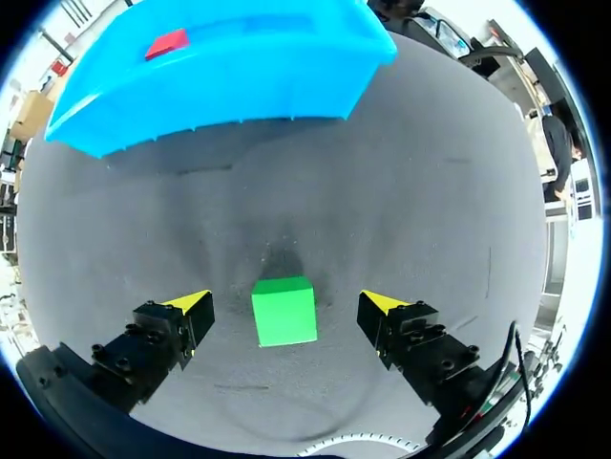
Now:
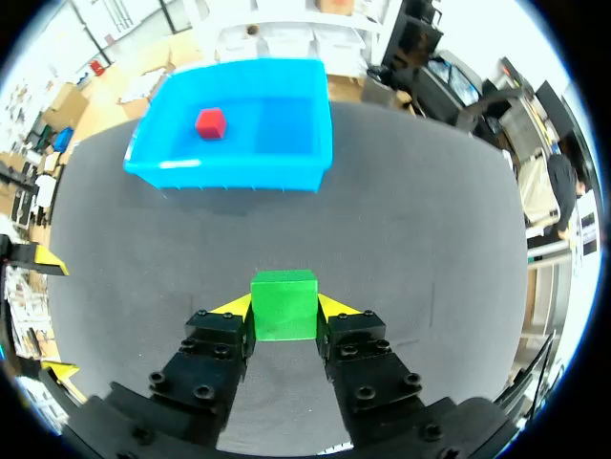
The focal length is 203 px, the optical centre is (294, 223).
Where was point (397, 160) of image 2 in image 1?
[431, 90]
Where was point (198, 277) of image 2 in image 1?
[168, 285]
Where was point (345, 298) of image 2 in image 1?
[404, 281]
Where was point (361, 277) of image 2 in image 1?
[421, 247]
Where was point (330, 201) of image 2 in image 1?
[367, 134]
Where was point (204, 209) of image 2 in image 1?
[163, 169]
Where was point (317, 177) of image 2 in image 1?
[359, 85]
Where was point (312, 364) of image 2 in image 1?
[362, 377]
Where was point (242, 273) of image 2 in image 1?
[238, 267]
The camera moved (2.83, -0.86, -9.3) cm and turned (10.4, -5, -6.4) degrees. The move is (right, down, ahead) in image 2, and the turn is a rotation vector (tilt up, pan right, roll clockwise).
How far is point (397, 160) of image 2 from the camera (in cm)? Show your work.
In image 1: (431, 90)
Lens distortion: too large to triangulate
Estimated depth ≈ 23.9 cm
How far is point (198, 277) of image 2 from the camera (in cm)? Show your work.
In image 1: (168, 285)
Lens distortion: too large to triangulate
Estimated depth ≈ 20.5 cm
